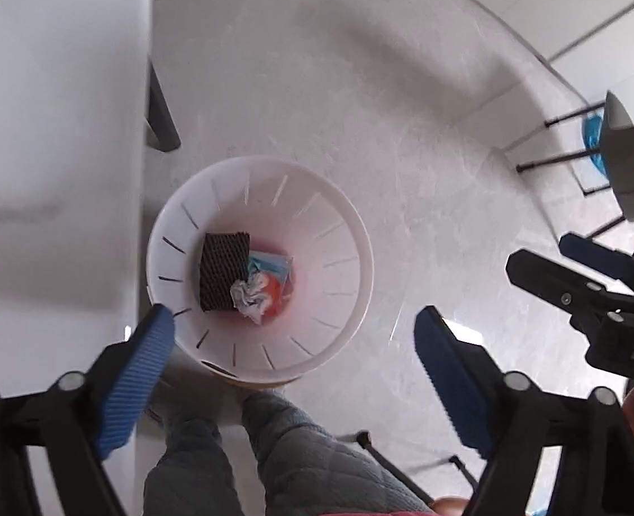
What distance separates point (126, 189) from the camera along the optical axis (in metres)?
0.124

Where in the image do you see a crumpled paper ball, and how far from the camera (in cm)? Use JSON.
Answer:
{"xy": [250, 295], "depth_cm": 54.2}

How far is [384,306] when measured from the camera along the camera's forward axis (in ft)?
3.153

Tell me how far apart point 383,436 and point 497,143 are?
1106mm

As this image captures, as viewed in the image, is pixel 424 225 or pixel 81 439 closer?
pixel 81 439

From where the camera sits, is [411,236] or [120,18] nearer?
[120,18]

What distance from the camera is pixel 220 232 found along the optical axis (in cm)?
52.2

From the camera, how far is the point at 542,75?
1.345 meters

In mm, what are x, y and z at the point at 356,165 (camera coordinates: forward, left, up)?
(967, -114, 264)

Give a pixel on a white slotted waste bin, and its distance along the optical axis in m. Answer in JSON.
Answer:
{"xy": [333, 245], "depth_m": 0.450}

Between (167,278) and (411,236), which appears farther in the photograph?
(411,236)

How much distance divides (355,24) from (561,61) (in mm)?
1221

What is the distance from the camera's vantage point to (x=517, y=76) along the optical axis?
1264 mm

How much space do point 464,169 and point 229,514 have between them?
1154 mm

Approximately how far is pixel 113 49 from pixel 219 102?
2.713 feet

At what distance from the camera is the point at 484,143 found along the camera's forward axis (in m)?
1.138

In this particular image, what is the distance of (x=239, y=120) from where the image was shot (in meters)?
0.874

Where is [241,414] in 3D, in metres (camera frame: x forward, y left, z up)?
(0.805, 0.183, -0.401)

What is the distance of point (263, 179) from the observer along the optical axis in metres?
0.420
